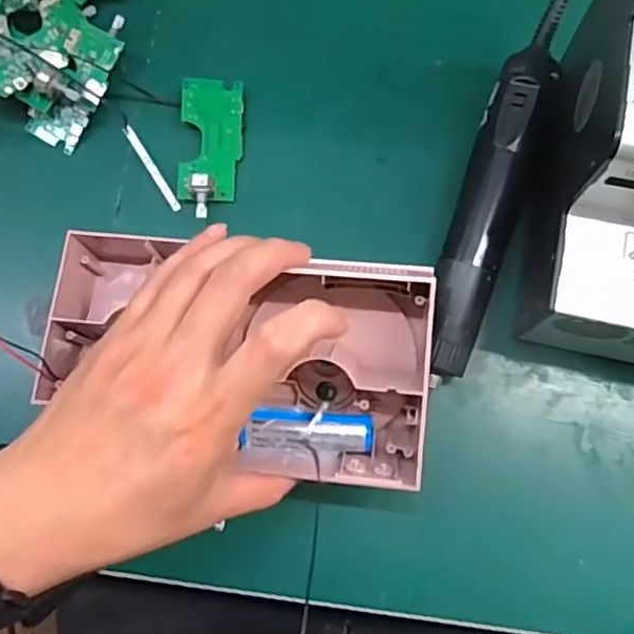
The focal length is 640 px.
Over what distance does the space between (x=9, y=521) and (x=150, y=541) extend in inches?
2.12

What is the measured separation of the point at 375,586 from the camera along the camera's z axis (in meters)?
0.367

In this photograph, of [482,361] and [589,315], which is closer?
[589,315]

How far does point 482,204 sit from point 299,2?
0.223 m

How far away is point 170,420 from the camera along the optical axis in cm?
25.1

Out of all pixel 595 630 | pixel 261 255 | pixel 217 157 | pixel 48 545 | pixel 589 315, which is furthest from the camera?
pixel 217 157

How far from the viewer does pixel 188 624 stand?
20.39 inches

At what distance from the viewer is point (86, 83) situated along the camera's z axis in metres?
0.422

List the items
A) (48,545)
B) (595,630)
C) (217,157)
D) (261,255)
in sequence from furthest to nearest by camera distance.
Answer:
1. (217,157)
2. (595,630)
3. (261,255)
4. (48,545)

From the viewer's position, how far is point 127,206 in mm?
421

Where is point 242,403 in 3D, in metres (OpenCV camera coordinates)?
(-0.029, 0.033, 0.250)

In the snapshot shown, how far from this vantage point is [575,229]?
1.045ft

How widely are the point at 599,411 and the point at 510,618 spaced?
4.97 inches

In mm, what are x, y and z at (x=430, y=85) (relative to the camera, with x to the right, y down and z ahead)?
(78, -159, 425)

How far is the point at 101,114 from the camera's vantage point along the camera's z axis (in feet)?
1.385

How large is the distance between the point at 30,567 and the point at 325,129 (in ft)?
1.008

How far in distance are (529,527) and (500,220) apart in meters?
0.176

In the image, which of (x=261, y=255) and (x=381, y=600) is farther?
(x=381, y=600)

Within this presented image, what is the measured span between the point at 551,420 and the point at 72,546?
26.8 cm

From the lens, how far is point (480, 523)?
14.86 inches

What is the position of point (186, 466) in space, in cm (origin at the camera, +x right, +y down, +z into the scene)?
(-5.1, 5.8, 25.3)

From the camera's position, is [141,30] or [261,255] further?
[141,30]

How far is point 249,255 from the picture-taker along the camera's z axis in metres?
0.278
